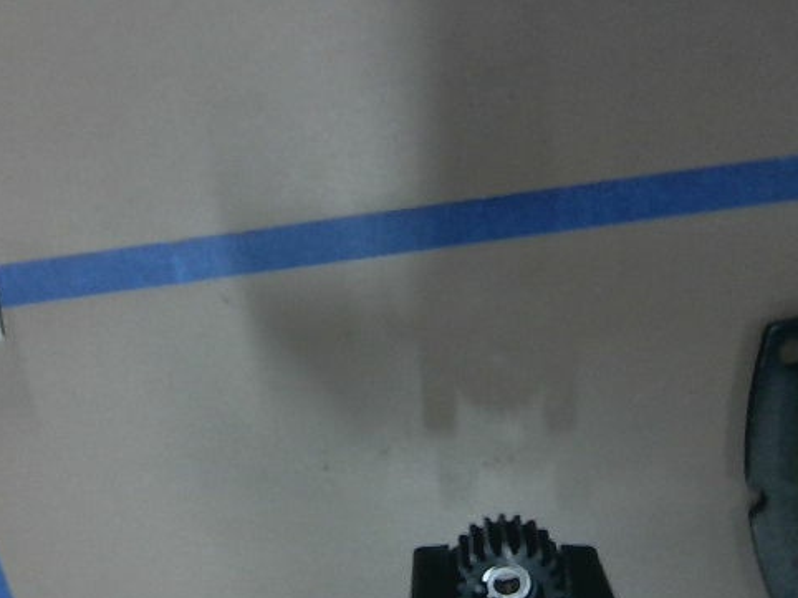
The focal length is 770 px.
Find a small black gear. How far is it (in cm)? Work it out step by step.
Pixel: (509, 562)
Endpoints: (457, 580), (563, 574)
Apparent size = √((563 − 457)² + (580 − 574)²) = 106 px
Actual size ≈ 2.1 cm
Distance from the camera = focal length × actual size / apparent size = 770 × 2.1 / 106 = 15.3 cm
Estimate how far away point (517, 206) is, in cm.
16.8
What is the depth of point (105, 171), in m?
0.167
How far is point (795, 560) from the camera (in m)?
0.191
